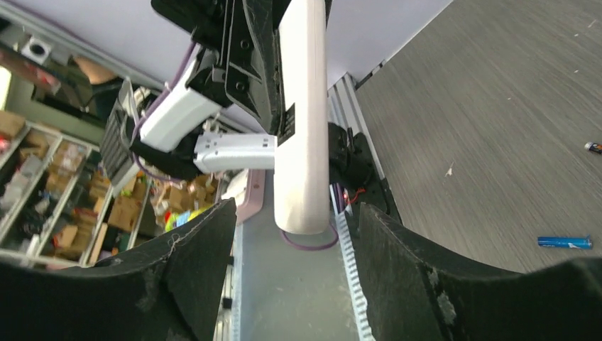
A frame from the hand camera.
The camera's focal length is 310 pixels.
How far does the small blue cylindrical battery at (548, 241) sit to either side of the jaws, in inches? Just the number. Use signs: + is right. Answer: 10
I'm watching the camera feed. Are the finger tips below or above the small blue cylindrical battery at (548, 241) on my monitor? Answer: above
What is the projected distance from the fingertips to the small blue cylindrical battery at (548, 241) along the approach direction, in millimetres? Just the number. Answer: 68
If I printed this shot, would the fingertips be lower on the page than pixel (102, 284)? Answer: no
